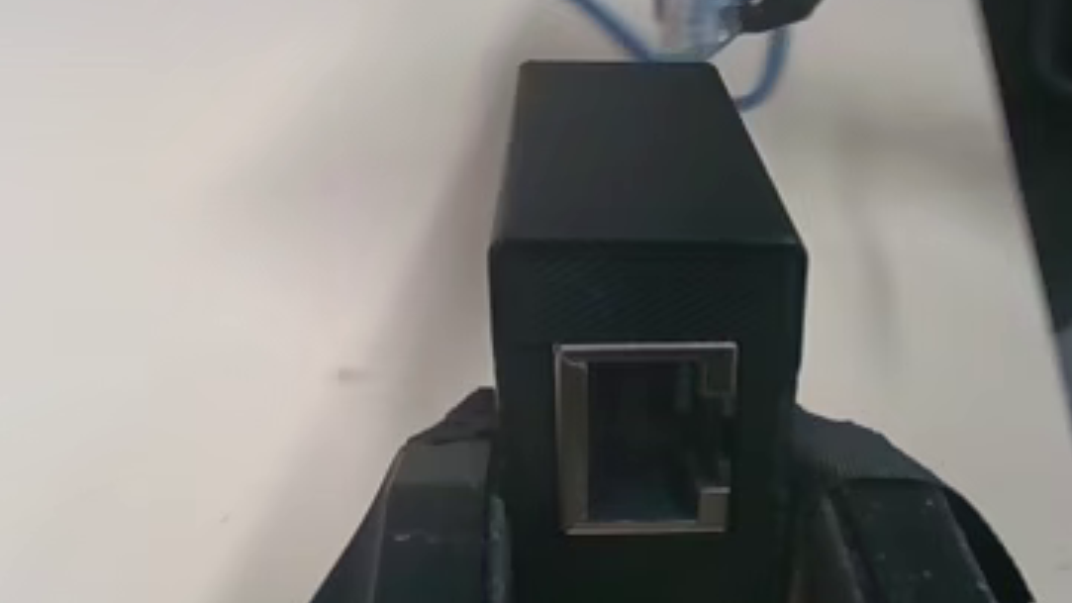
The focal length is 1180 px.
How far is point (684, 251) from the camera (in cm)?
7.4
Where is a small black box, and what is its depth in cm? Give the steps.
Pixel: (642, 256)
Edges: (503, 478), (788, 478)
Size in the image = 788 - 503 = 285 px
True size ≈ 1.9 cm
Distance = focal length × true size / size in the image = 1180 × 1.9 / 285 = 7.9 cm
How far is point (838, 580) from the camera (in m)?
0.072
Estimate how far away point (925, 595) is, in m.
0.068
